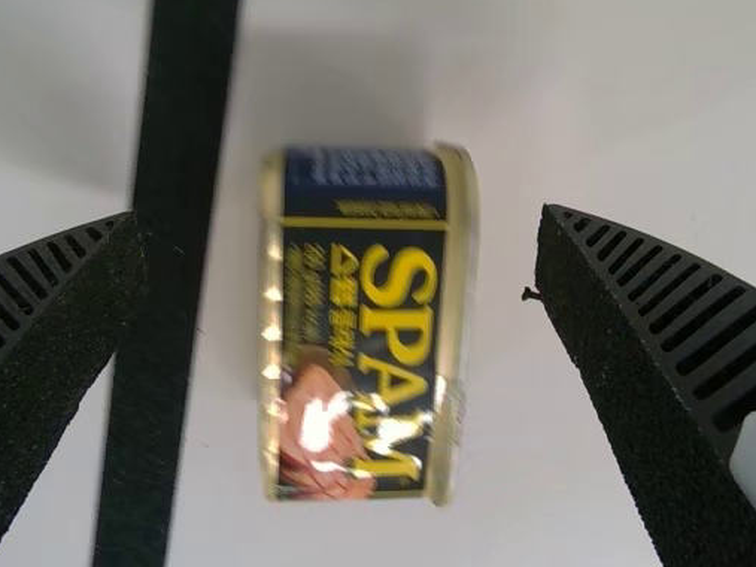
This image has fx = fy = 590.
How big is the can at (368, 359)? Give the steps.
True size ≈ 8.4 cm
Edge pixels: (367, 497), (370, 149)
Apparent size = √((370 − 367)² + (497 − 149)²) = 348 px
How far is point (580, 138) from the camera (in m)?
0.191
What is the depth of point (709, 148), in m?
0.200
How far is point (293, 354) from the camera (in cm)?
13.1
